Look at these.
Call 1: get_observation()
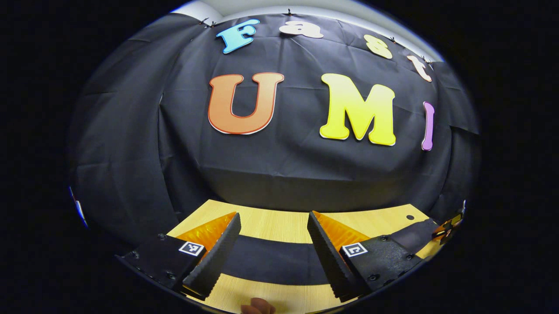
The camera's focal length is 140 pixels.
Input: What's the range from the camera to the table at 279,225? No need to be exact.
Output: Approx. 45 centimetres
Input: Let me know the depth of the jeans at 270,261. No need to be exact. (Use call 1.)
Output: Approx. 29 centimetres
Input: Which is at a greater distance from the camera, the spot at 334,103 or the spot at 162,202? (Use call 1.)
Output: The spot at 162,202
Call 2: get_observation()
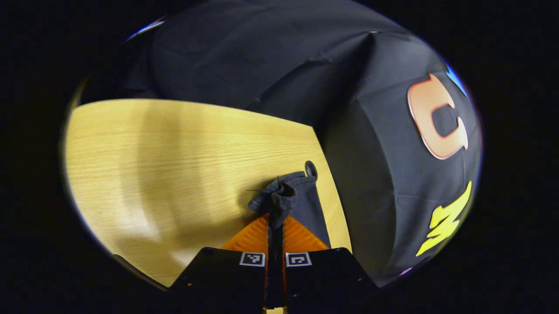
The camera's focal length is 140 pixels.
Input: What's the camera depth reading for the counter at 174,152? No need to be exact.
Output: Approx. 12 centimetres
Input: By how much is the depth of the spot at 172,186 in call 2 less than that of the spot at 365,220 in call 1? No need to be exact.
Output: 34 centimetres
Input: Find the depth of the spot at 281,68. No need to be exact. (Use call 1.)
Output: Approx. 42 centimetres
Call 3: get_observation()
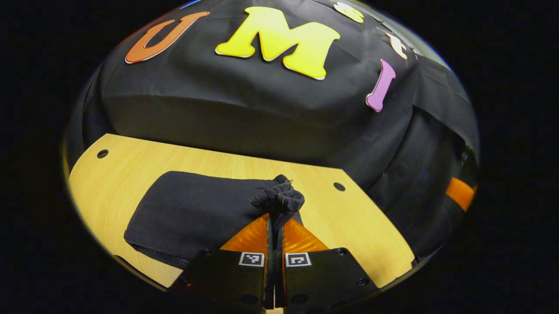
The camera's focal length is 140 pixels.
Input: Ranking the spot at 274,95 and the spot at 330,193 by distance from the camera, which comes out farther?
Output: The spot at 330,193
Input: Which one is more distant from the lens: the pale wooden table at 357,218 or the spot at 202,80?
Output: The pale wooden table at 357,218
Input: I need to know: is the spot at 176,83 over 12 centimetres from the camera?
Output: Yes
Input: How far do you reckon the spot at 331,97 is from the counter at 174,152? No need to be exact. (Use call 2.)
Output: Approx. 45 centimetres
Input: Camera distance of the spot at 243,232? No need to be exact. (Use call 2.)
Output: Approx. 10 centimetres
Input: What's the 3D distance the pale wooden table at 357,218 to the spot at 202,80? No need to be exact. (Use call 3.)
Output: Approx. 66 centimetres
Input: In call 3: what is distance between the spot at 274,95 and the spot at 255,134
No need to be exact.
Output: Approx. 15 centimetres
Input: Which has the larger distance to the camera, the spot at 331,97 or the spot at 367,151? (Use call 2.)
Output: The spot at 331,97
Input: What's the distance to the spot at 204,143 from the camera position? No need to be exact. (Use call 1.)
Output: Approx. 46 centimetres
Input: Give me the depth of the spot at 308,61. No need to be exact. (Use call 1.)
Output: Approx. 41 centimetres
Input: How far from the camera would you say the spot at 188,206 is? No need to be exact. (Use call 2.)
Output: Approx. 11 centimetres
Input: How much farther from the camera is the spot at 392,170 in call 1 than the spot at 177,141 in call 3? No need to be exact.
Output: 8 centimetres
